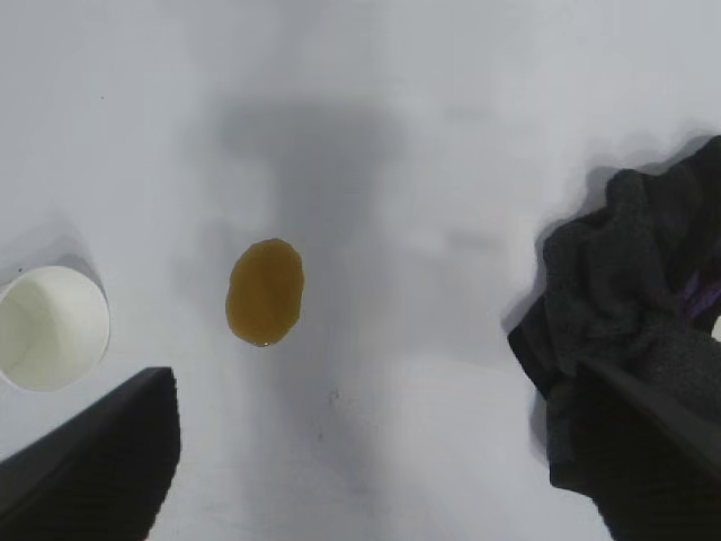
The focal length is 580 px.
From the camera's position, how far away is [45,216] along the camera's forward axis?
0.340 meters

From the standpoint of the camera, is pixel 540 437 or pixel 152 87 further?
pixel 152 87

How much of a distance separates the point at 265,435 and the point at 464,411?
0.324ft

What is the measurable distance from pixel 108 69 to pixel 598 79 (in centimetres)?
25.8

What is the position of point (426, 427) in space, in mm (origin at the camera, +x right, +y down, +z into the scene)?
(27, 75, 255)

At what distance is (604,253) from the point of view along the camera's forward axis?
0.212 metres

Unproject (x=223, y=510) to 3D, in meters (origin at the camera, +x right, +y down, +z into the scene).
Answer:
(-0.069, 0.125, 0.288)

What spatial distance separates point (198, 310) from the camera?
11.75 inches

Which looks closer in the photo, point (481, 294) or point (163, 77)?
point (481, 294)

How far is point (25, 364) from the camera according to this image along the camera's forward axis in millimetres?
328

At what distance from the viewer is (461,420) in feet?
0.822

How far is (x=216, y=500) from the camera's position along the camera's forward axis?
289mm

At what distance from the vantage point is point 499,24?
0.820ft

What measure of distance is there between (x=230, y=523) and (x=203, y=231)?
146mm

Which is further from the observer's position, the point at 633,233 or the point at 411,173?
the point at 411,173

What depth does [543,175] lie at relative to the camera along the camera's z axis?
241mm

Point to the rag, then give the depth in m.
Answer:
[631, 351], 0.212 m

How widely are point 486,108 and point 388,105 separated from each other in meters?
0.045
